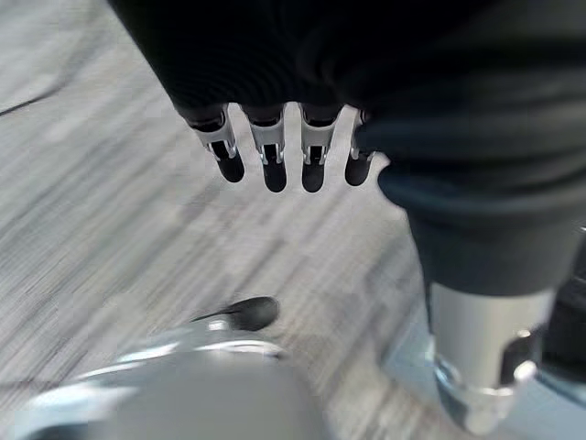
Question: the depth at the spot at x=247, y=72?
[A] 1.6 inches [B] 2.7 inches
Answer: B

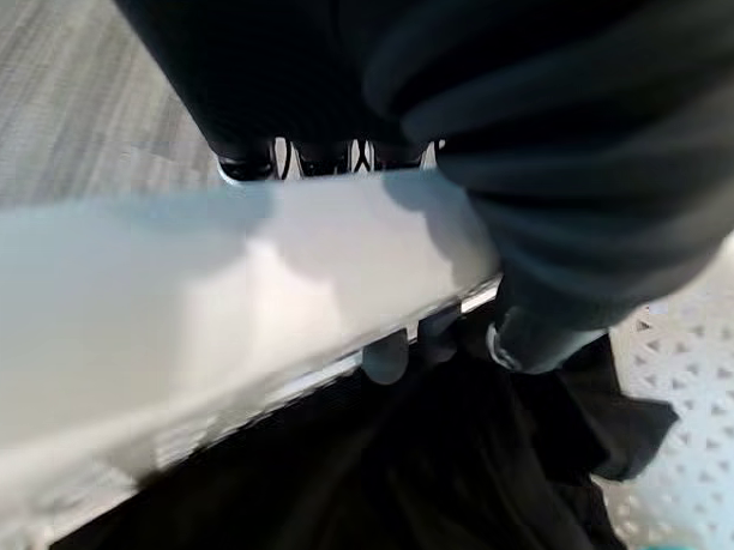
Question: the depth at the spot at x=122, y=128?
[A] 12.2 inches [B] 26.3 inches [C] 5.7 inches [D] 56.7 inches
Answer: B

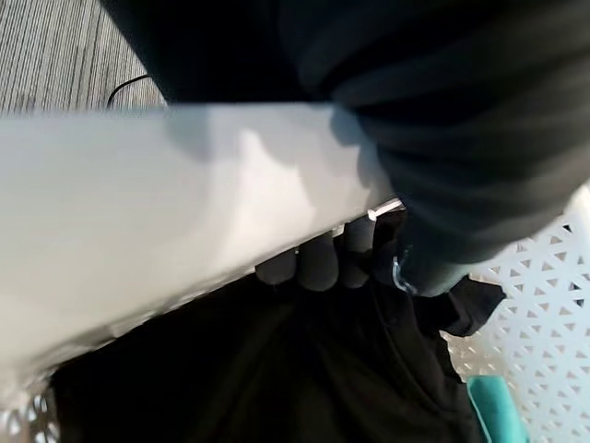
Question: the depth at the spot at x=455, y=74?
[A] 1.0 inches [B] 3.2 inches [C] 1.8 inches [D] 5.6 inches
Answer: C

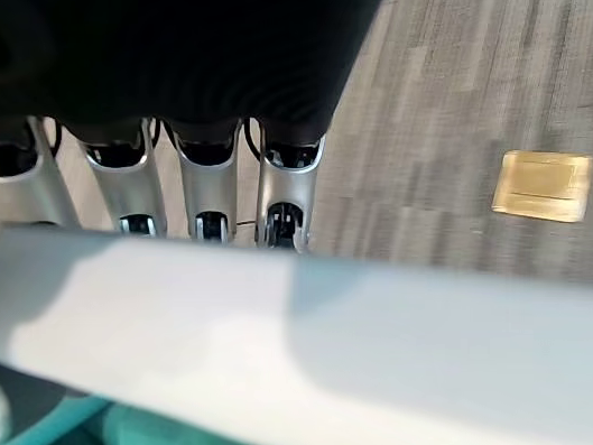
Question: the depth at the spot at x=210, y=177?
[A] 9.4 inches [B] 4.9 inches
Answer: B

